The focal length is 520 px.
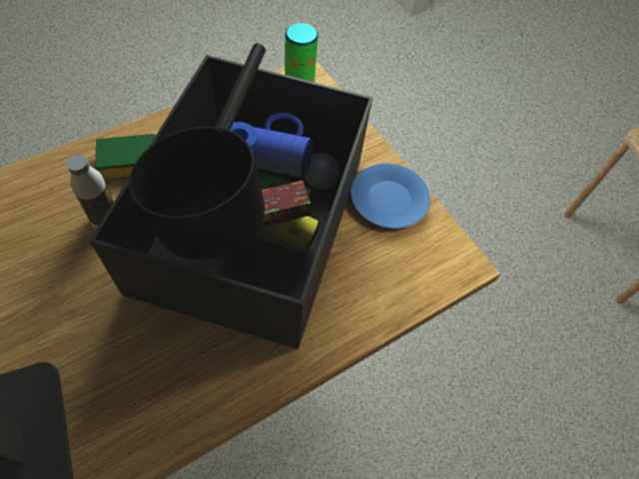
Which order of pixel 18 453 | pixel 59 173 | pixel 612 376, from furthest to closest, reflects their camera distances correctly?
pixel 612 376
pixel 59 173
pixel 18 453

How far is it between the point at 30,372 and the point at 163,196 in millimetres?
321

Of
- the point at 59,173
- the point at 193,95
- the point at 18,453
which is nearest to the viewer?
the point at 18,453

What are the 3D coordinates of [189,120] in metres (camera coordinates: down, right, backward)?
(-0.206, -0.225, -0.899)

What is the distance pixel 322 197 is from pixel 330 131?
12.3 centimetres

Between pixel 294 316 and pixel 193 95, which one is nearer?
pixel 294 316

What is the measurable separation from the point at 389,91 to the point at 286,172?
162.8cm

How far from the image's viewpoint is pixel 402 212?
3.154 ft

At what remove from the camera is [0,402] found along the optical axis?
0.735 m

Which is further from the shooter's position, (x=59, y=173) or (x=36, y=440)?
(x=59, y=173)

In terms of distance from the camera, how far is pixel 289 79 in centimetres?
89.1

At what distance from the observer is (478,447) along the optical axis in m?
1.583

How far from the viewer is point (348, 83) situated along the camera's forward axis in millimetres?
2384

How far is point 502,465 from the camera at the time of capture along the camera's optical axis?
5.120ft

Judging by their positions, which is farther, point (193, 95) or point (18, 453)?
point (193, 95)

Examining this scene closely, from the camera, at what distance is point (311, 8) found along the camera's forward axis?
2654mm

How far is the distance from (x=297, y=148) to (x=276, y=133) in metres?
0.052

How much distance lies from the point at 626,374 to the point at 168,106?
202.4 centimetres

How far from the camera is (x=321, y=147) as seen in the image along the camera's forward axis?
1009 millimetres

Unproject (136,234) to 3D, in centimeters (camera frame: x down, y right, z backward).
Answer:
(-0.9, -28.9, -82.1)

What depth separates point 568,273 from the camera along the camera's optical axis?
1927 millimetres

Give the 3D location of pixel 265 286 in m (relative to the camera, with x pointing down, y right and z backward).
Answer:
(0.079, -0.090, -0.864)

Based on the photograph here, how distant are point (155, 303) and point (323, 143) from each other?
1.407 feet
